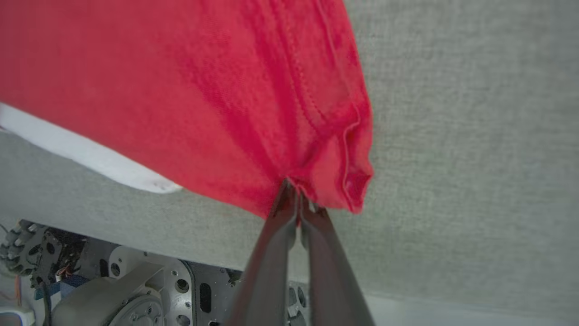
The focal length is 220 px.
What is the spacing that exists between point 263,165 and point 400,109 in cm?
6.2

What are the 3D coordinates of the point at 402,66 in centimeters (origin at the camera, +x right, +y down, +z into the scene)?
(4.4, -3.7, 8.5)

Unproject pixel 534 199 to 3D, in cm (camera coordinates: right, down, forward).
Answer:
(10.3, 1.6, 8.7)

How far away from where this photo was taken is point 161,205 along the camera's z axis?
13.4 cm

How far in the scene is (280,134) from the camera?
97mm

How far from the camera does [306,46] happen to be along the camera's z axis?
0.08 meters

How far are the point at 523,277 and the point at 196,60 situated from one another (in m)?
0.18

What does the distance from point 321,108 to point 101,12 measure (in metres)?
0.11

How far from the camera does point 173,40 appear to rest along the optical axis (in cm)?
9.2

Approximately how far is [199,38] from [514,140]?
0.433 ft

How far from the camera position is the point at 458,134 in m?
0.09

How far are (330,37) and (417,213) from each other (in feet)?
0.28

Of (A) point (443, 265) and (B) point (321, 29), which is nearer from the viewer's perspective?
(B) point (321, 29)

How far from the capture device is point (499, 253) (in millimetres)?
97

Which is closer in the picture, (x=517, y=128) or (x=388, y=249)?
(x=517, y=128)

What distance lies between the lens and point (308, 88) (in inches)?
3.49

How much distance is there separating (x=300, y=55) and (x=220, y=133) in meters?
0.05

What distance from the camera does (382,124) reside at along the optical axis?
0.09 metres

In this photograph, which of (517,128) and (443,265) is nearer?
(517,128)

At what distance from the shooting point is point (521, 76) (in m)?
0.07

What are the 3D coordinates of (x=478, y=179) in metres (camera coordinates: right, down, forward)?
(0.080, 0.007, 0.090)
